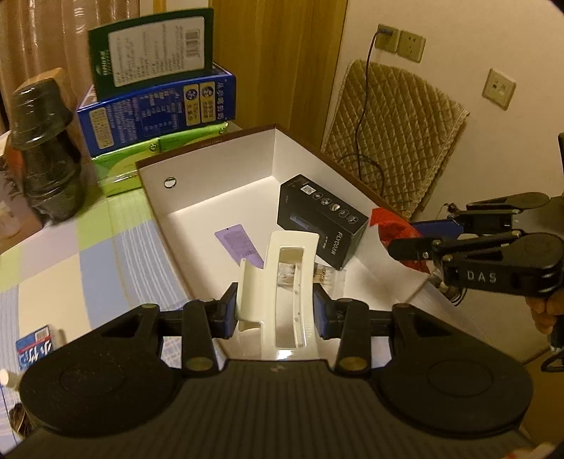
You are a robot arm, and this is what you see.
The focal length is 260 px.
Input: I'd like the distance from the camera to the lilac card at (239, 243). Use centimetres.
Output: 38.5 cm
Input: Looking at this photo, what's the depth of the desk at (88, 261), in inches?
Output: 13.3 in
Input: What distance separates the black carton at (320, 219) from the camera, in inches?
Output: 13.6 in
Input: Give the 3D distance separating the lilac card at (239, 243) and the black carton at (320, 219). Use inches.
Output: 4.9 in
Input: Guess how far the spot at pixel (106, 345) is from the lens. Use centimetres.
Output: 5.8 cm
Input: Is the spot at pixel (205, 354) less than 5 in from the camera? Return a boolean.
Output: true
